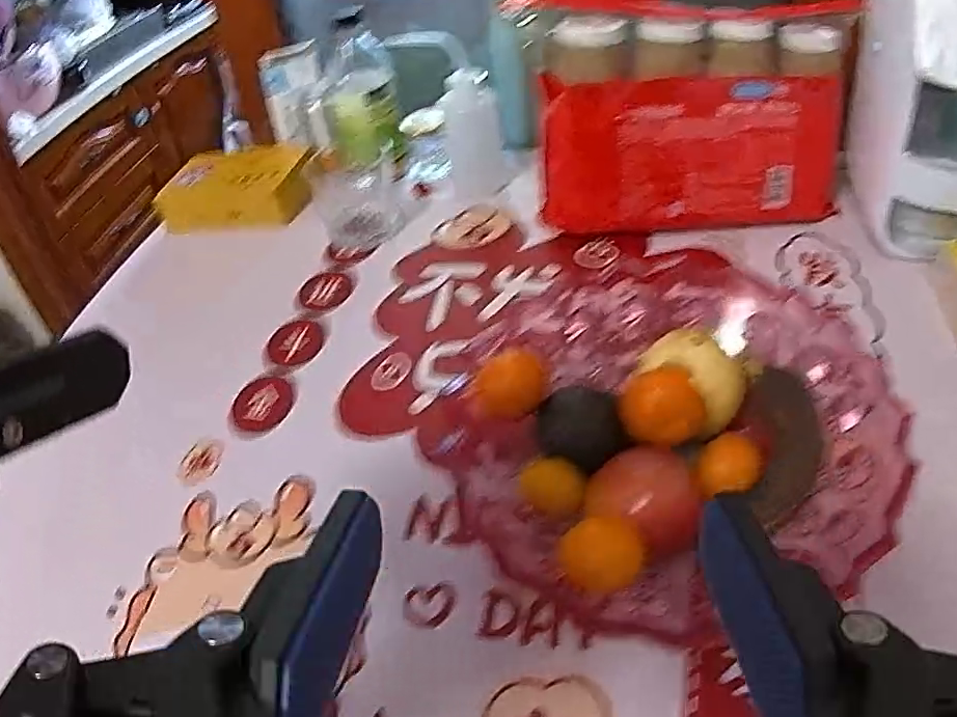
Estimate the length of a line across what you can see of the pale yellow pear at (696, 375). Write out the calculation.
Physical size ≈ 6.7 cm
Endpoints: (660, 338), (735, 414)
Size in the image = √((735 - 660)² + (414 - 338)²) = 107 px
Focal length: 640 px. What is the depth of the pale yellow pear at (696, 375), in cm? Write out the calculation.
Depth = focal length · physical size / size in the image = 640 · 6.7 / 107 = 40.1 cm
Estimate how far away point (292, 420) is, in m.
0.450
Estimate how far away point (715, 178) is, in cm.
54.7
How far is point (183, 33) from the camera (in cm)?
148.6
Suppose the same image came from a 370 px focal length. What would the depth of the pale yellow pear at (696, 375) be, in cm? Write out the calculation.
Depth = focal length · physical size / size in the image = 370 · 6.7 / 107 = 23.2 cm
